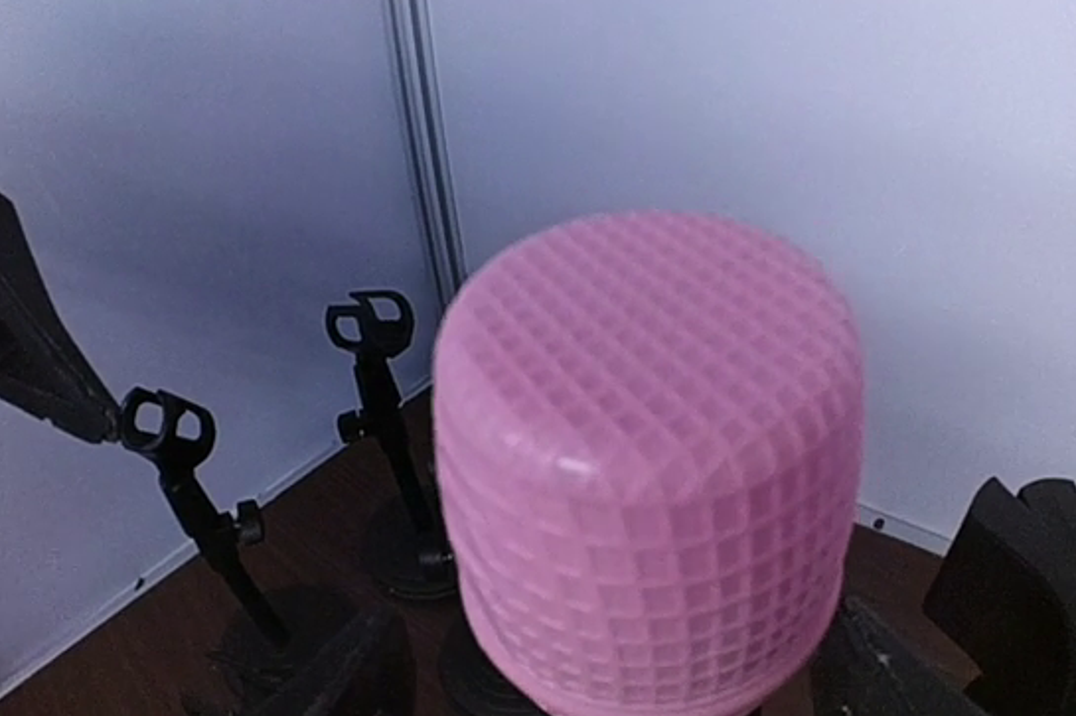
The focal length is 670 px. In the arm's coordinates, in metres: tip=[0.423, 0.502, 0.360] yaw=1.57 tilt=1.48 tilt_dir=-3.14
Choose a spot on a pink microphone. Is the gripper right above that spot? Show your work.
Pink microphone: pixel (652, 377)
Where the gripper would land: (612, 641)
Error right in the picture ≈ 0.006 m
Error up in the picture ≈ -0.016 m (as if seen from straight overhead; perspective puts the point's pixel above the landing spot)
Picture right, in the arm's axes = (cos(yaw), sin(yaw)) = (cos(1.57), sin(1.57)) = (0.001, 1.000)
Picture up, in the arm's axes = (-sin(yaw), cos(yaw)) = (-1.000, 0.001)
Move = error right · picture right + error up · picture up = 0.006 · (0.001, 1.000) + (-0.016) · (-1.000, 0.001) = (0.016, 0.006) m
Goal = tip + move = (0.423, 0.502) + (0.016, 0.006) = (0.439, 0.508) m
Length of the move = √(0.016² + 0.006²) = 0.017 m
Lined up (within 0.02 m)? 0.017 < 0.02, so yes
